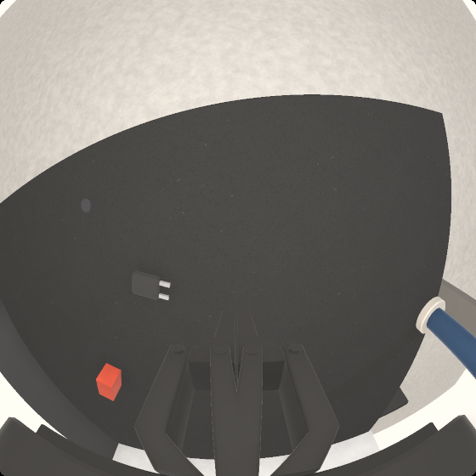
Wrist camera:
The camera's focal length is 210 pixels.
**Question:** To line the tool tip up with the coin, do you move up or down in the image?
**Answer:** Up

**Question:** Quick check: the plug or pixel column 367, row 214, which is closer to the claw?
**Answer:** The plug

**Question:** What's the left-right, up-down, front-back correction to get the jaws on the block in cm? A rough figure will do. Don't use digits.
**Answer:** Twenty-seven centimetres left, thirty centimetres down, fourteen centimetres forward

**Question:** Which one is the hand closer to, pixel column 84, row 225 or pixel column 416, row 217?
**Answer:** Pixel column 84, row 225

**Question:** Range to the coin in cm? A rough figure will do. Don't use digits.
**Answer:** Twenty-five centimetres

